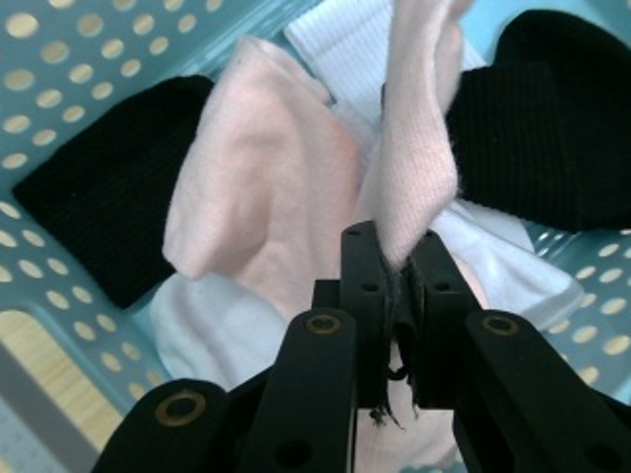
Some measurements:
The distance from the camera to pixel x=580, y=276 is 7 in.
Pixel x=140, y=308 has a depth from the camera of 8 in.
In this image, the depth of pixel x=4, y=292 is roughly 6 in.
